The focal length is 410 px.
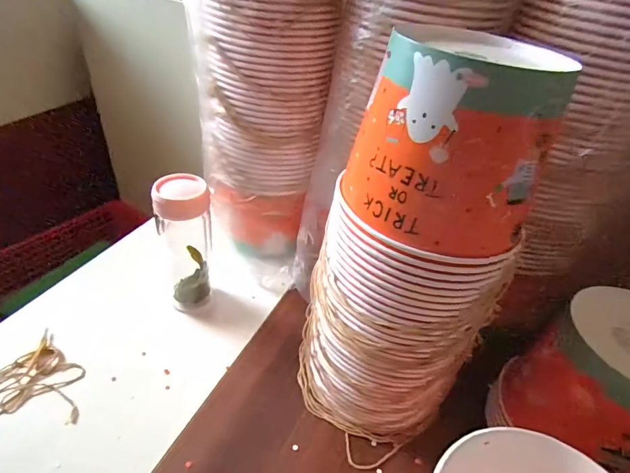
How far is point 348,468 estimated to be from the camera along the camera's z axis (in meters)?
0.422

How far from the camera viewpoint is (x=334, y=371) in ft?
1.407

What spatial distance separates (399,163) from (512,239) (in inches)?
4.39

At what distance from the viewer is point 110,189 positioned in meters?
1.107

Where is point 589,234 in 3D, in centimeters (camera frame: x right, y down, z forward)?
(32.1, -0.3, 47.9)

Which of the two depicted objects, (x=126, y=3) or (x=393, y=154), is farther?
(x=126, y=3)

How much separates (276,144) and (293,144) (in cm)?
2.2

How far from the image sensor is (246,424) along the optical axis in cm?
44.8

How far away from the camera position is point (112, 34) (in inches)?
38.70

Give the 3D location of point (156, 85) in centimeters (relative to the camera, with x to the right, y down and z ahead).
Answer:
(-43.4, -41.4, 112.0)

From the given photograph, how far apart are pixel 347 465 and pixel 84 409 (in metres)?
0.284

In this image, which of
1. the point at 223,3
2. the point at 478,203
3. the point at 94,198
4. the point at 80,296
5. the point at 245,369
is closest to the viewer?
the point at 478,203

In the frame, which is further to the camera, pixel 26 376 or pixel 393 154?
pixel 26 376

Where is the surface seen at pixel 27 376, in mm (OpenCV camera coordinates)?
(-322, 156, 457)

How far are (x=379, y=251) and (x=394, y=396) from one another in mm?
179

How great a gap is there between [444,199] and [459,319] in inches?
4.51

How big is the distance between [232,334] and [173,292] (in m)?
0.102

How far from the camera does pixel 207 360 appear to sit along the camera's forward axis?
0.519 metres

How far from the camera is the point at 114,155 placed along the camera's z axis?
108.3 centimetres

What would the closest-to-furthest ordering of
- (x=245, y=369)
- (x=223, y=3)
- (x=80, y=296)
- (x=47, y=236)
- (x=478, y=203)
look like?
(x=478, y=203), (x=223, y=3), (x=245, y=369), (x=80, y=296), (x=47, y=236)

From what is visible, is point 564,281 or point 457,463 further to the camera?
point 564,281

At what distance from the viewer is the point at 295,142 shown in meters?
0.529

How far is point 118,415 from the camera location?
438 millimetres
